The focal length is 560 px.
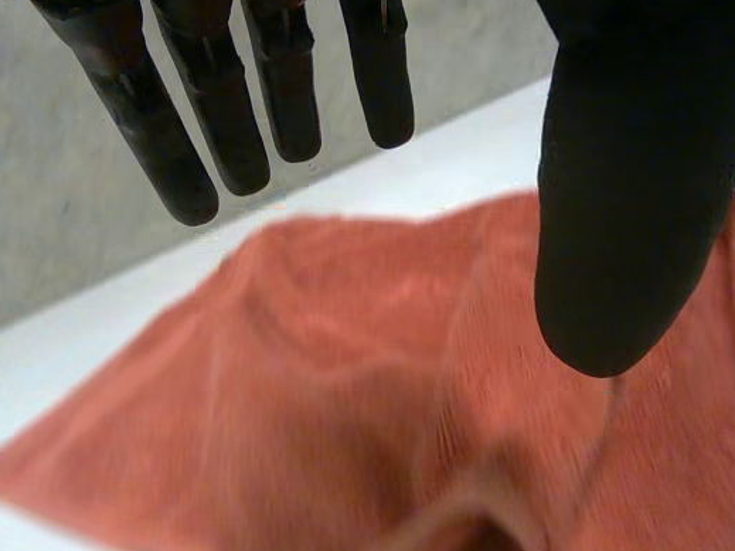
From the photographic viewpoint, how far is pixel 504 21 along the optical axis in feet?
2.776

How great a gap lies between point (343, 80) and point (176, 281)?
0.357 meters

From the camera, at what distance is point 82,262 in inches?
27.06

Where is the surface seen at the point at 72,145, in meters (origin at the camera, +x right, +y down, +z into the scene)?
(-0.342, -0.151, 0.649)

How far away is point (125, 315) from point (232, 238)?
0.163 metres

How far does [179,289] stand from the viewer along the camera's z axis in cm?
60.1

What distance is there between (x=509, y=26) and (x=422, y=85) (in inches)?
6.93

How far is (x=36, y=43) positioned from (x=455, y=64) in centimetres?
54.3

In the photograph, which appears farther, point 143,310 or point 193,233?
point 193,233

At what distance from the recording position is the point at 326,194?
2.340 feet

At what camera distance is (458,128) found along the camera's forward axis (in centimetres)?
79.6

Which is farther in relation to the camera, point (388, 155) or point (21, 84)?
point (388, 155)

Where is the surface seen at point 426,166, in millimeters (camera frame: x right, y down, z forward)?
(72, -131, 670)

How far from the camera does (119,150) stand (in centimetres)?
67.0

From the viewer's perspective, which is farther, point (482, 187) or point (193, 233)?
point (193, 233)

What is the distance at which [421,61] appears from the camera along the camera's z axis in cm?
80.6

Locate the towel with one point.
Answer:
(350, 407)

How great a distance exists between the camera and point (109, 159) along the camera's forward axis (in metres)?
0.670
